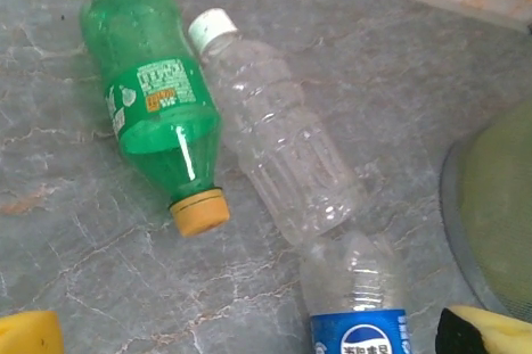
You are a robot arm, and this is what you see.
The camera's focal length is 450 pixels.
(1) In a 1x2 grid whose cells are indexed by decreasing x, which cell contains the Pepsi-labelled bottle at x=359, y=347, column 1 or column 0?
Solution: column 0
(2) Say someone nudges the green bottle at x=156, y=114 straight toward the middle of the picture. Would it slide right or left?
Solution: right
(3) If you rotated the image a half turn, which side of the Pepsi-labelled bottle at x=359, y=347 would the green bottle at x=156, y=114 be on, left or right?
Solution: right
